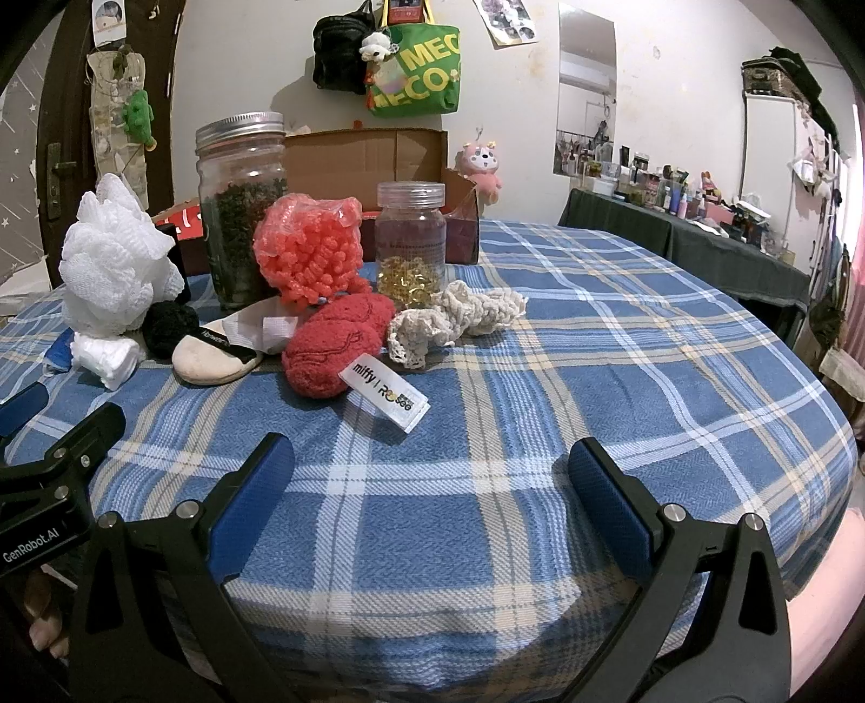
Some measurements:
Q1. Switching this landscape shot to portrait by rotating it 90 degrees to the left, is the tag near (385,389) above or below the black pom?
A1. Above

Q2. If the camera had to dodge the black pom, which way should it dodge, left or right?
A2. Right

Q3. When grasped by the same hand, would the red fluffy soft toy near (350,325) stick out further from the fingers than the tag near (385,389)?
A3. Yes

